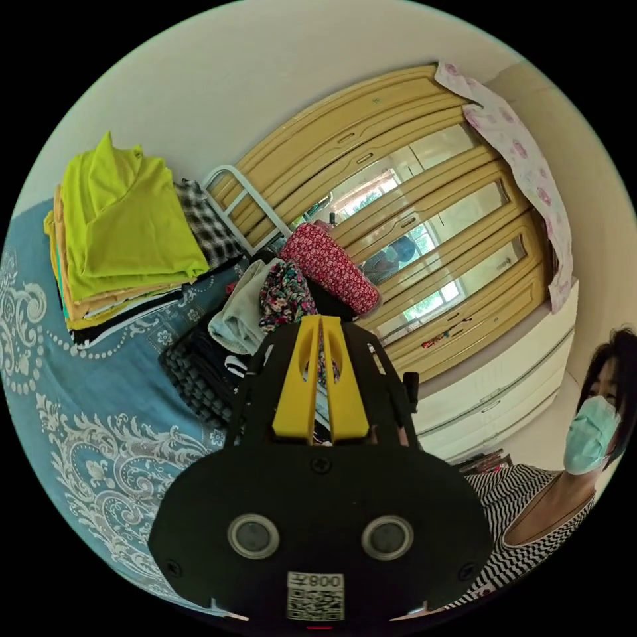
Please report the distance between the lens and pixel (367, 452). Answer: About 4.9 cm
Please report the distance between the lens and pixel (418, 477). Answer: About 4.1 cm
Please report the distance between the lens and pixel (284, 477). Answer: About 4.3 cm
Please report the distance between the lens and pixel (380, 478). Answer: About 4.2 cm
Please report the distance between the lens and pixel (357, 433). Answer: About 6.2 cm
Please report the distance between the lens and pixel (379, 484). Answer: About 4.1 cm
